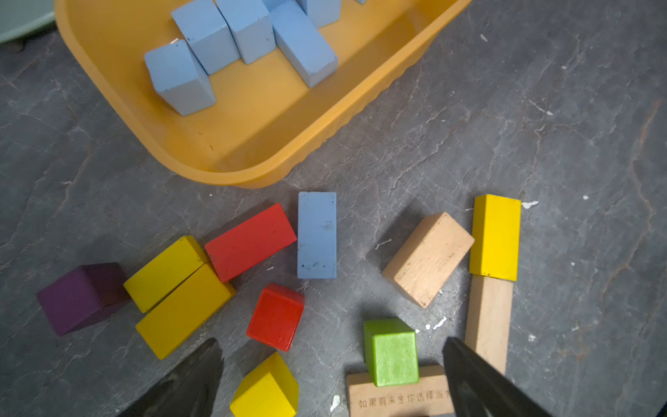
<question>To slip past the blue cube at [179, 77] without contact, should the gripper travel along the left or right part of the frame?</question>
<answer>right</answer>
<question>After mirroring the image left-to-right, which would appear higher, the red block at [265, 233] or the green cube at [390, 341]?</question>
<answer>the red block</answer>
